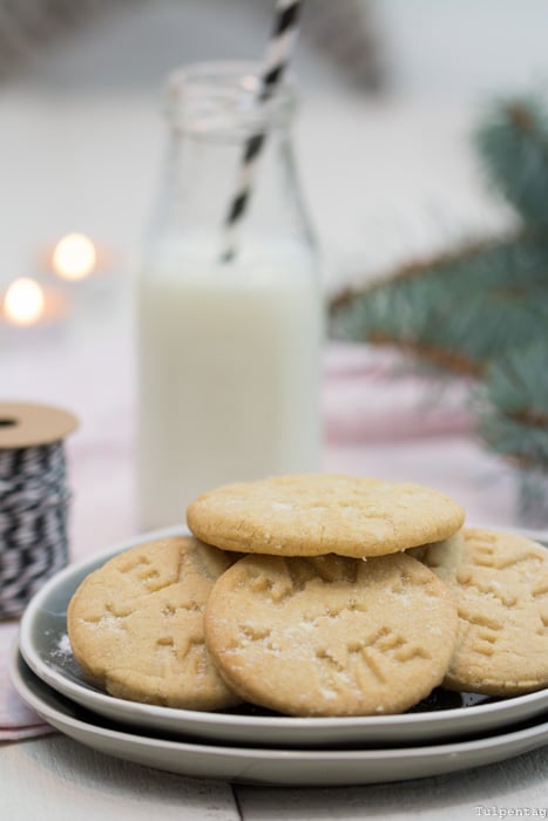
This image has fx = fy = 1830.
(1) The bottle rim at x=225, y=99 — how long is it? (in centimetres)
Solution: 4.1
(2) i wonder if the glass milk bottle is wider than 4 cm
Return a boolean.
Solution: True
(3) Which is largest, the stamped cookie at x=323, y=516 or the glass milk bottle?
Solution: glass milk bottle
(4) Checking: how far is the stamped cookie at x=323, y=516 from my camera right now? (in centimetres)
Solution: 43.9
